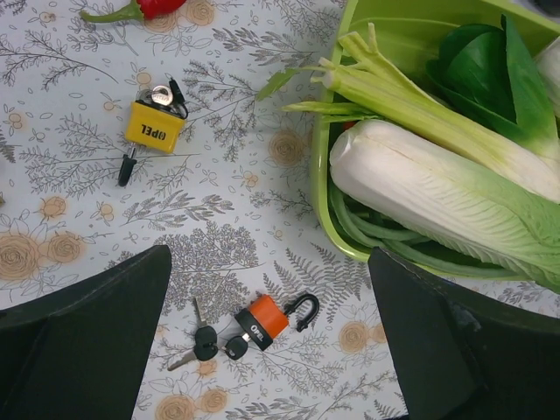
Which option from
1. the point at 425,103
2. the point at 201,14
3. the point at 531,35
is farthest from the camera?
the point at 531,35

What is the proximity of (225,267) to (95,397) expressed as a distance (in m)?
0.273

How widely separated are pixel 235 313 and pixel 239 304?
1.1 centimetres

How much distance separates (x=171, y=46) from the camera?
0.332 m

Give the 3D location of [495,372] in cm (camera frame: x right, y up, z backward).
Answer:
(4.4, -3.2, -6.7)

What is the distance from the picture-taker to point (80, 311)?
81 millimetres

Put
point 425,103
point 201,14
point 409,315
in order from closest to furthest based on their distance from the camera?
point 409,315 → point 425,103 → point 201,14

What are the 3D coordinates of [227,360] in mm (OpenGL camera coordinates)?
(-49, -158, -369)

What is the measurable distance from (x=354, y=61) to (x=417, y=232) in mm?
161

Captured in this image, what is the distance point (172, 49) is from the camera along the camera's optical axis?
0.332m

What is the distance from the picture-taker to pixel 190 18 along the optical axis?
1.099 feet

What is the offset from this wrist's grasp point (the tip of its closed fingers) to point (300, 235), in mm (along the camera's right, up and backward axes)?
(32, -7, -233)

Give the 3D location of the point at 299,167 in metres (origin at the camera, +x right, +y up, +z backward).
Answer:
(0.029, 0.050, -0.377)

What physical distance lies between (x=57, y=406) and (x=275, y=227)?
0.997 ft

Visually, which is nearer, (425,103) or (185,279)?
(425,103)

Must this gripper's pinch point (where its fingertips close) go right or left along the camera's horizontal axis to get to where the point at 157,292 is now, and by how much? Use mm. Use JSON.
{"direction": "left", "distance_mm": 44}

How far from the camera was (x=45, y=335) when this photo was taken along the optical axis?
6.9 cm

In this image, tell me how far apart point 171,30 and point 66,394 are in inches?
13.37

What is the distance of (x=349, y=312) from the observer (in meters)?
0.406

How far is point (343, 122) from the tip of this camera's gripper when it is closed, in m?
0.190

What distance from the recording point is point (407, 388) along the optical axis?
111mm

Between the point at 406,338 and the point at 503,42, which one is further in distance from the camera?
the point at 503,42

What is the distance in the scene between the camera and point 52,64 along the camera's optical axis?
1.001ft

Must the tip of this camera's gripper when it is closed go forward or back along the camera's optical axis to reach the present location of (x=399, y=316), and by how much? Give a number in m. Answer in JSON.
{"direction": "back", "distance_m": 0.032}

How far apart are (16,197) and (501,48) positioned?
0.463 meters

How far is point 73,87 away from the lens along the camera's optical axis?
31.1cm

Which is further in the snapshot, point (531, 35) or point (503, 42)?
point (531, 35)
